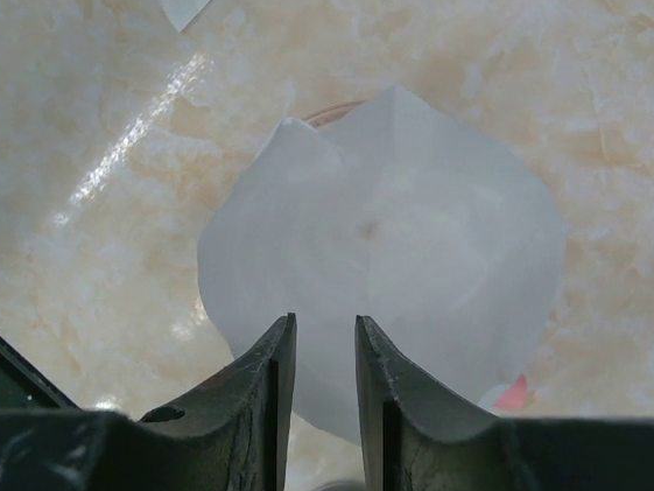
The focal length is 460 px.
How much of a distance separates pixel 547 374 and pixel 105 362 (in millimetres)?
367

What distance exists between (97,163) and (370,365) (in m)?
0.330

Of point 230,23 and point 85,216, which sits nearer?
point 230,23

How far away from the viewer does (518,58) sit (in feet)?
1.098

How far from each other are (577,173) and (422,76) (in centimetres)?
13.9

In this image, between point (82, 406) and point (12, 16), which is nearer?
point (12, 16)

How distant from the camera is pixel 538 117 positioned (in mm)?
339

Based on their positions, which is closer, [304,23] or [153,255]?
[304,23]

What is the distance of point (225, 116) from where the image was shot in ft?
1.146

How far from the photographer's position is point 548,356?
1.192 feet

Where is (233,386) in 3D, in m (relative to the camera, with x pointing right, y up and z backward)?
(-0.018, -0.027, -0.087)

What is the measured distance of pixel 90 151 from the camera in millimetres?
357

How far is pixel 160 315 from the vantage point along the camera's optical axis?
37.3cm

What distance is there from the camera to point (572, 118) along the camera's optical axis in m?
0.338

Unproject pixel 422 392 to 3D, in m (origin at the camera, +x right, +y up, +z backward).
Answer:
(0.018, -0.028, -0.084)

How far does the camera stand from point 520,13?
33.1 cm

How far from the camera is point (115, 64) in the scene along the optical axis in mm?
348

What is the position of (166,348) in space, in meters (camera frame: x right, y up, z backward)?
(-0.133, -0.085, -0.376)

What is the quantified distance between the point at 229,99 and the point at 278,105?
0.122 ft

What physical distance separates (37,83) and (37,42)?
0.096 feet

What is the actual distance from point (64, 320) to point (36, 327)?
1.00 inches
